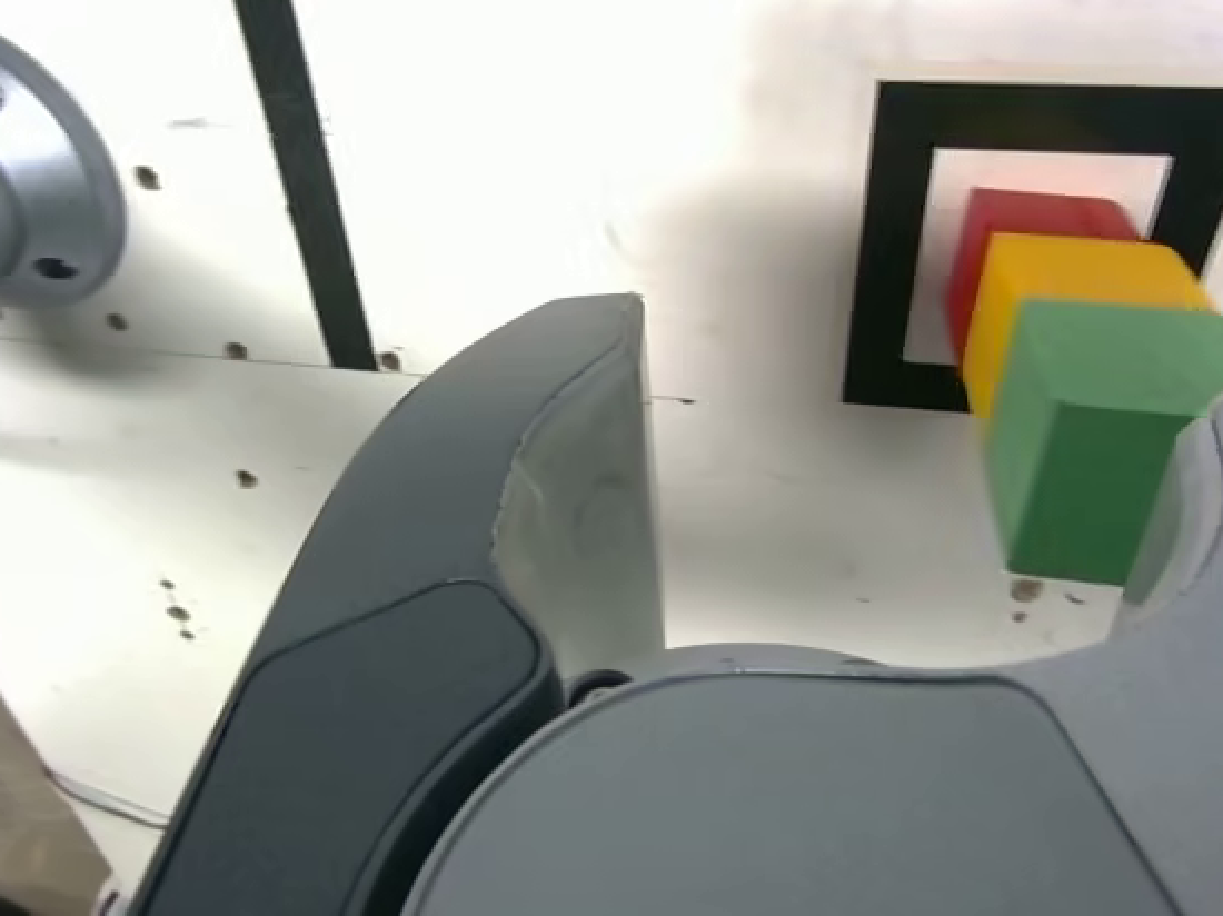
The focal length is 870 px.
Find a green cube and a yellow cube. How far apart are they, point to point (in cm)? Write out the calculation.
Green cube: pixel (1106, 383), depth ≈ 15.5 cm
Yellow cube: pixel (1026, 265), depth ≈ 19.6 cm
Gap in the image plane ≈ 2.7 cm
Depth gap = 19.6 − 15.5 = 4.1 cm
Total distance = √(gap in the image plane² + depth gap²) = √(2.7² + 4.1²) = 4.9 cm
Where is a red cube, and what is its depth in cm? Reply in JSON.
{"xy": [997, 210], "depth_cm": 23.7}
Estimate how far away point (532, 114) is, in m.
0.261
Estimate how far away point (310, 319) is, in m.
0.319
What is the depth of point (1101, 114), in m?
0.230
